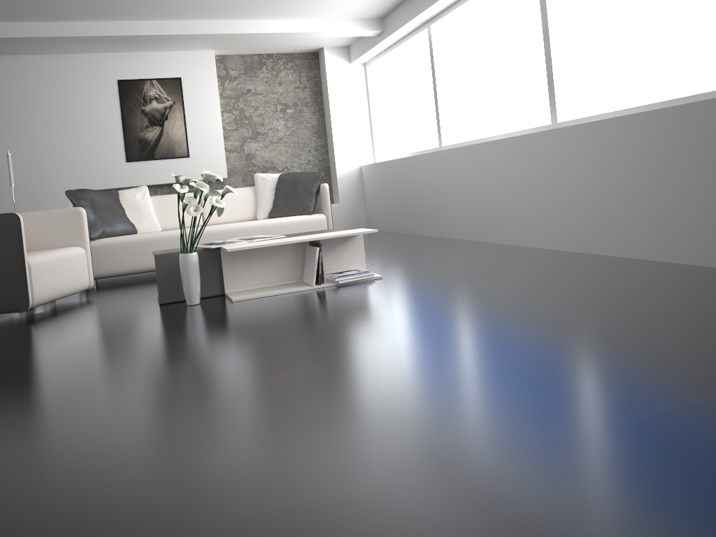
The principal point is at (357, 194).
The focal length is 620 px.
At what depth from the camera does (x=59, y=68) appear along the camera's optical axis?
724 centimetres

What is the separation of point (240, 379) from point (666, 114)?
2.71m

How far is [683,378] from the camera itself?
5.51 ft

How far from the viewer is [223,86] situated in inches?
320

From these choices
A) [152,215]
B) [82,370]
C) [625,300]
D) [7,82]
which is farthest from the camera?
[7,82]

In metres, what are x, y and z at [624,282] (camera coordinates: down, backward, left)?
(0.44, -3.05, -1.32)

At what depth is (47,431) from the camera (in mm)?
1774

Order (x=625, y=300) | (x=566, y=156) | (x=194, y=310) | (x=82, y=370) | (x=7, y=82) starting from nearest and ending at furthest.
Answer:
(x=82, y=370) < (x=625, y=300) < (x=194, y=310) < (x=566, y=156) < (x=7, y=82)

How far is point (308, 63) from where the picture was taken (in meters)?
8.48

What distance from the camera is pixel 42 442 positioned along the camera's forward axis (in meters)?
1.69

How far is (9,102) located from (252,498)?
7.14 meters

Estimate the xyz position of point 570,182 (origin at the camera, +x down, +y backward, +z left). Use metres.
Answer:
(-0.09, -4.24, -1.47)

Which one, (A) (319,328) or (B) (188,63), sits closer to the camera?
(A) (319,328)

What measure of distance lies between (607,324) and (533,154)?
96.8 inches

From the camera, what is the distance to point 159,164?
7.58 meters

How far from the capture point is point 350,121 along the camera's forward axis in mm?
8370

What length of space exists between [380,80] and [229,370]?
22.1 feet

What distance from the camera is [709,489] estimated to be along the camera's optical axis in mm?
1120

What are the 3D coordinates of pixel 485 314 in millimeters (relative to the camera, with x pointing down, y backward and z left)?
(521, -2664, -552)

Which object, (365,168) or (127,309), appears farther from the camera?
(365,168)

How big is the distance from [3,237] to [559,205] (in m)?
3.66

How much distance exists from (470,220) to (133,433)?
4312mm

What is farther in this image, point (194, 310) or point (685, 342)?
point (194, 310)
